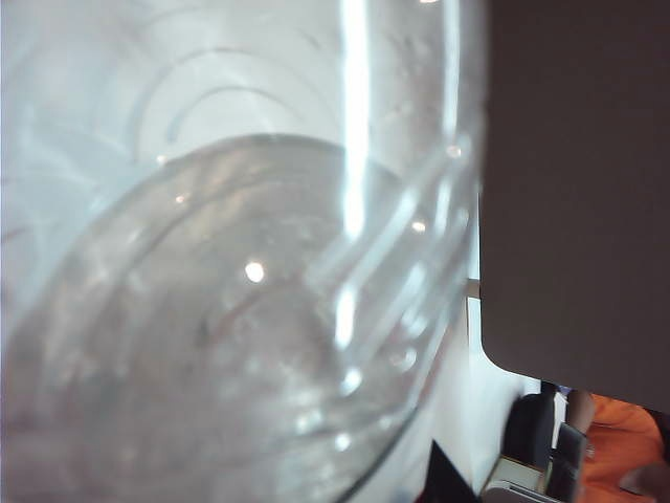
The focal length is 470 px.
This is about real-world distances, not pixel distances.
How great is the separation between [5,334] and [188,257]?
84mm

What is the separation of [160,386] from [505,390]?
69.7 cm

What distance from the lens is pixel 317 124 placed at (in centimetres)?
31.7

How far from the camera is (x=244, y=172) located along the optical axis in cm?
26.9

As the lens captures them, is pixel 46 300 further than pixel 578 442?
No

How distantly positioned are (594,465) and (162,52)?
1816 mm

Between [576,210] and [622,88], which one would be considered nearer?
[622,88]

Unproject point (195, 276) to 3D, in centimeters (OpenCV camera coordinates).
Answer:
(-7.5, 1.3, 24.7)

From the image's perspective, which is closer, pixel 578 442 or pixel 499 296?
pixel 499 296

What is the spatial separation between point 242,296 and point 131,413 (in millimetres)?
82

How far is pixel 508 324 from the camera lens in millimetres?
552

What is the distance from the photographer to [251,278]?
0.28 m

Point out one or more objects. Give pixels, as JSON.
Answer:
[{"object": "clear bottle wall", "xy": [230, 314]}]

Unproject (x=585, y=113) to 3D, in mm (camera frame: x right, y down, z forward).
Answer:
(216, -120, 423)

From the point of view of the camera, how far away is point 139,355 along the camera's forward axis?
22.6 cm

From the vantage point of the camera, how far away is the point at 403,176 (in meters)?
0.42

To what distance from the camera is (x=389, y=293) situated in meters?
0.42

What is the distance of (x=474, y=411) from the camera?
67.6 centimetres
